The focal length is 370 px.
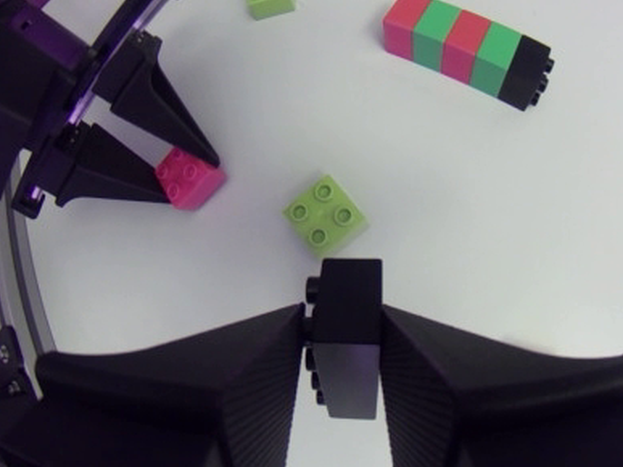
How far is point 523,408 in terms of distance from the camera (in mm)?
42

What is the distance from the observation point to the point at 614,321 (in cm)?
14.9

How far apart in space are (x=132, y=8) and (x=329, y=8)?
149 millimetres

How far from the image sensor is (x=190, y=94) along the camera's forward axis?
0.799 feet

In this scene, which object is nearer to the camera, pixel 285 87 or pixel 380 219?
pixel 380 219

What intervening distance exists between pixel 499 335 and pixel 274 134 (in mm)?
174

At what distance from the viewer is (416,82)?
0.202 m

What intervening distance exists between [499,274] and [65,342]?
0.314 metres

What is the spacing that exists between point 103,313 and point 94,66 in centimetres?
17.3

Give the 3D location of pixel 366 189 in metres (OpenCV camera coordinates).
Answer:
(0.030, -0.024, 0.199)

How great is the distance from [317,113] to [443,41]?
86 millimetres

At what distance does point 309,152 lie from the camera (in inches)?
8.32

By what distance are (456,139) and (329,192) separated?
0.080m

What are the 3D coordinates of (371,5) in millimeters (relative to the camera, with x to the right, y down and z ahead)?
(39, -161, 221)

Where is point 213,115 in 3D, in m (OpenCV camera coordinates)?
(-0.068, -0.079, 0.234)

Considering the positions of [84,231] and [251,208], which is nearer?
[251,208]

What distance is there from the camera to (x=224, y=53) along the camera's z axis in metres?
0.243

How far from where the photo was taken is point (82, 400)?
0.147ft

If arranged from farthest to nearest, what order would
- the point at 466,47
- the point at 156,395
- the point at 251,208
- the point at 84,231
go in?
the point at 84,231 > the point at 251,208 > the point at 466,47 > the point at 156,395

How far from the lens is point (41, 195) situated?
0.594ft

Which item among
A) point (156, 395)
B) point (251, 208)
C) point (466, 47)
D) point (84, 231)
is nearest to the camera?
point (156, 395)

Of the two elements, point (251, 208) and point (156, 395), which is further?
point (251, 208)

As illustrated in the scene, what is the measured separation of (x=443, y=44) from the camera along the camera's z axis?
17.3cm
